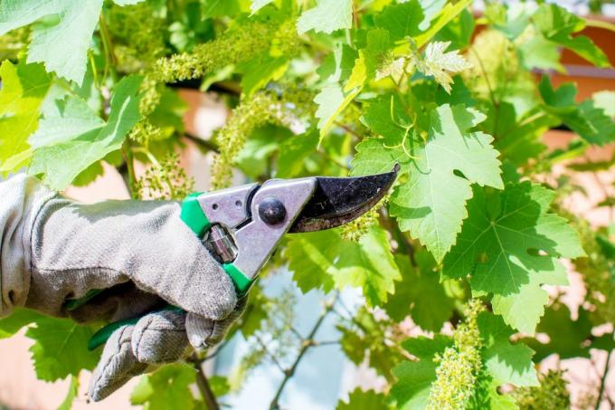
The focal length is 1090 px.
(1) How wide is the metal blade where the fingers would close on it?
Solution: 26 mm
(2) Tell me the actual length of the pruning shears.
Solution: 198 mm
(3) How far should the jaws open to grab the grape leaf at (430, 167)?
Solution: 88 mm
